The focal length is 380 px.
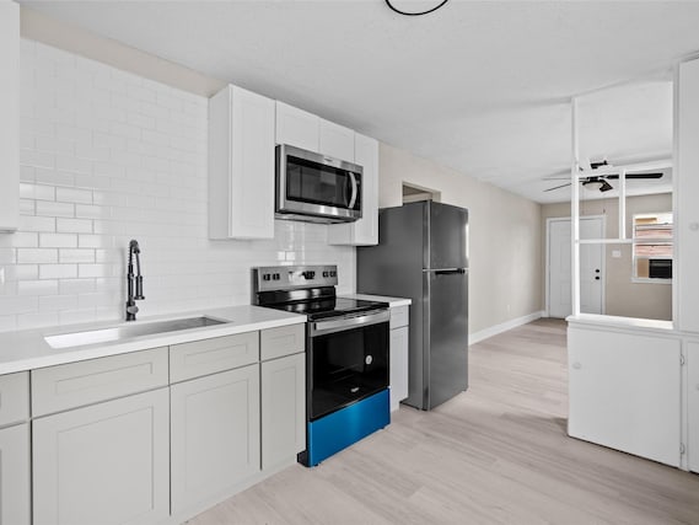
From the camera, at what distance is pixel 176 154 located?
2356 millimetres

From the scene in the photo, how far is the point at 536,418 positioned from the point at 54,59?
3.87 m

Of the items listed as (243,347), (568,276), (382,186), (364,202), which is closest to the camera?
(243,347)

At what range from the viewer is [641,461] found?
235 cm

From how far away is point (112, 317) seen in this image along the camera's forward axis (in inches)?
81.8

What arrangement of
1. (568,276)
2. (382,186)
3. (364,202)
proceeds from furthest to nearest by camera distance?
1. (568,276)
2. (382,186)
3. (364,202)

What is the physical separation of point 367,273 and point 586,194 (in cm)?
535

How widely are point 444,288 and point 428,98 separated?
60.6 inches

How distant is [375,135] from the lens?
12.0 ft

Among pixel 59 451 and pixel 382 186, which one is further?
pixel 382 186

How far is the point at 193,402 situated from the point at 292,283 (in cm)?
127

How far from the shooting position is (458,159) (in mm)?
4505

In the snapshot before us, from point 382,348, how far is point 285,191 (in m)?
1.34

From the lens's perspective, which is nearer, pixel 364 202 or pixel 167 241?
pixel 167 241

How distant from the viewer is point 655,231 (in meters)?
6.52

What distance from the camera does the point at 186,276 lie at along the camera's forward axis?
2385mm

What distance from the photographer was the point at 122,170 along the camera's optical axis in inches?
83.9

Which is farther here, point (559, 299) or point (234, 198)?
point (559, 299)

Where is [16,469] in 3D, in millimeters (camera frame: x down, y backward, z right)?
(722, -1333, -1164)

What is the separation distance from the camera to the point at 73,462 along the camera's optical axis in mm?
1464

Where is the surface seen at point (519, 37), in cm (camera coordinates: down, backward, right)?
(-122, -203, 92)

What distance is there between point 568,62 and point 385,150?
1.90 m

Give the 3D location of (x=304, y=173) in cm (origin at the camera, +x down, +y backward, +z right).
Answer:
(-62, -266, -32)
